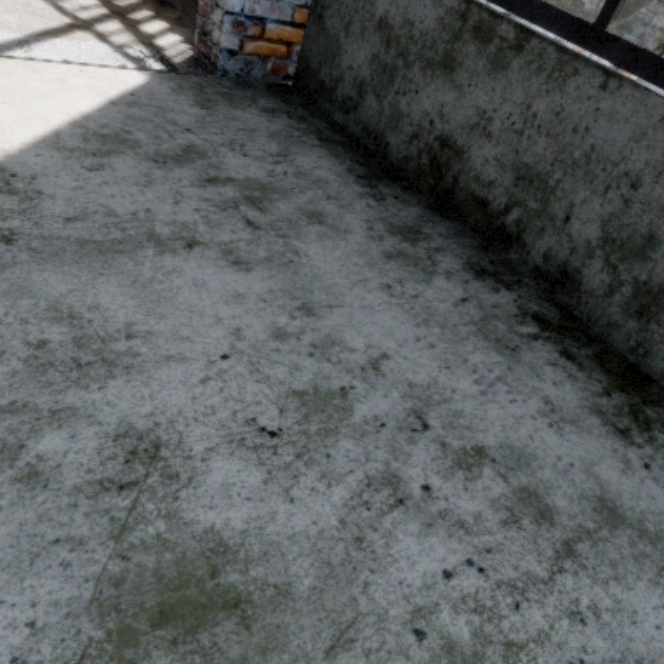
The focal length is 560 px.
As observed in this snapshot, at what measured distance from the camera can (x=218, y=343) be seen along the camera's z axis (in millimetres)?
1567

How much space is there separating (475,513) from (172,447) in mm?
752

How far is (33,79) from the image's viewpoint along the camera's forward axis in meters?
2.52

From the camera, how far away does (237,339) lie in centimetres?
160

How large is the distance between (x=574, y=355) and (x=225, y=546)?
1512 millimetres

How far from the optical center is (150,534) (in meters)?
1.09

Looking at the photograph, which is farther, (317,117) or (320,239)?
(317,117)

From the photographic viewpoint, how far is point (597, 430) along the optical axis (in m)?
1.76

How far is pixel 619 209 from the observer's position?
2.10 m

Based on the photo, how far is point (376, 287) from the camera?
6.64ft

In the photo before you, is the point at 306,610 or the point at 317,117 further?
the point at 317,117

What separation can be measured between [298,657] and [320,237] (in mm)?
1539

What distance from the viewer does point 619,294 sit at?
7.06ft

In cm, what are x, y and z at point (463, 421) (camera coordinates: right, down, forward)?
(38, 27, 161)

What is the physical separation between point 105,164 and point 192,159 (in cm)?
37

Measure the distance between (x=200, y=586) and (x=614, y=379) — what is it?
1.64 metres

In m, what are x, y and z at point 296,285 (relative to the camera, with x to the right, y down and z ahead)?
(-0.12, -0.15, 1.89)

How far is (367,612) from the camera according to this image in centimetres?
109

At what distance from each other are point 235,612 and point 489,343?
1292 millimetres

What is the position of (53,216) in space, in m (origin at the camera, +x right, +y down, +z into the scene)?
(-0.88, -0.36, 1.80)

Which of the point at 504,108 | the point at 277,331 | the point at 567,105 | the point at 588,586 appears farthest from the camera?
the point at 504,108

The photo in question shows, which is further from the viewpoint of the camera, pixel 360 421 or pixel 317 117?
pixel 317 117

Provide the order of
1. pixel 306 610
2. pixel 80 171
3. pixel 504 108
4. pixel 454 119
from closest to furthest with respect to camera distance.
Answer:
pixel 306 610, pixel 80 171, pixel 504 108, pixel 454 119
